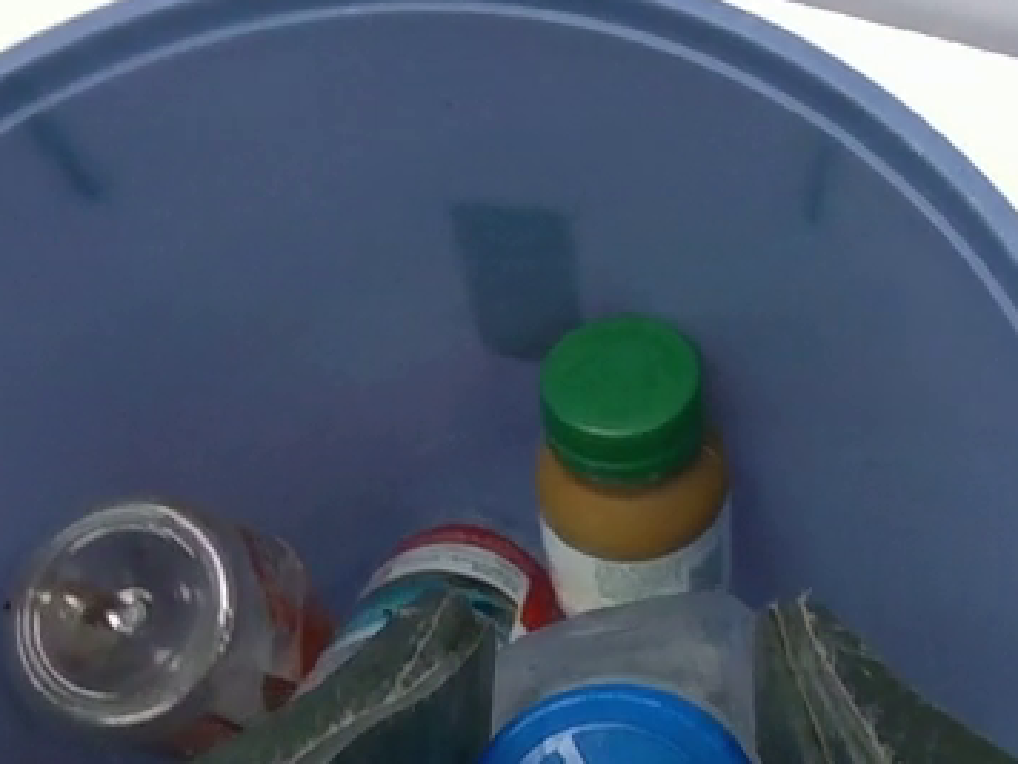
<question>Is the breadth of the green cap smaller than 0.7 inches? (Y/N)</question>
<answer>N</answer>
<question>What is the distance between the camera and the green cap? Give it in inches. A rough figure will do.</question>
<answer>12</answer>
